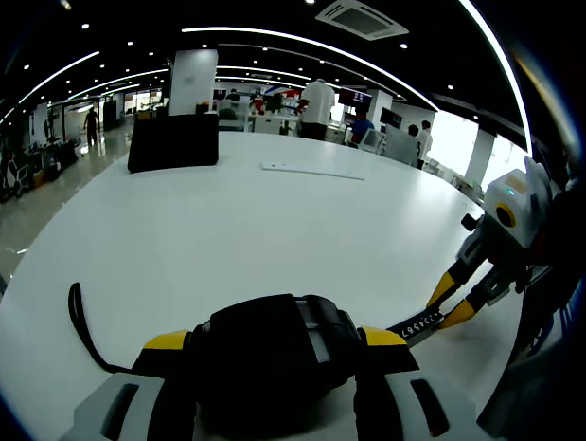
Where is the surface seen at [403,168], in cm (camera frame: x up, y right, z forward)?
(25.1, 52.1, 81.9)

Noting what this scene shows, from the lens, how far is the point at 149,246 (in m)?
0.19

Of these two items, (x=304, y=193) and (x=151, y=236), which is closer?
(x=151, y=236)

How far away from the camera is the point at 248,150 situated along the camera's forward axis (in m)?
0.55

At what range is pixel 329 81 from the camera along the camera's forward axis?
18.249 ft

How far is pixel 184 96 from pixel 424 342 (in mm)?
5501

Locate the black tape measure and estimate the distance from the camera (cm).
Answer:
[271, 373], 5.1 cm

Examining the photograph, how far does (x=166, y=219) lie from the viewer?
23.1 cm

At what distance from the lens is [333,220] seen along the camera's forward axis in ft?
0.97

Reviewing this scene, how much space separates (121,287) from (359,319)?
0.23m

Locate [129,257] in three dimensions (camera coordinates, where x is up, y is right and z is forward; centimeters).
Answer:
(-3.8, -18.1, 16.5)

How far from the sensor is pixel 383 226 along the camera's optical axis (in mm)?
311

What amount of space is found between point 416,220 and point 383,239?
5.90 inches

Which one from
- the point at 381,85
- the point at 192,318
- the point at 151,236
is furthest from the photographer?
the point at 381,85

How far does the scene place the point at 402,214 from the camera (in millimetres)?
368

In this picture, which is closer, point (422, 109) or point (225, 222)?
point (225, 222)

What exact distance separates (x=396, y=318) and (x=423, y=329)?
3.4cm

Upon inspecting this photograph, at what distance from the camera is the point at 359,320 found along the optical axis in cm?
15.9
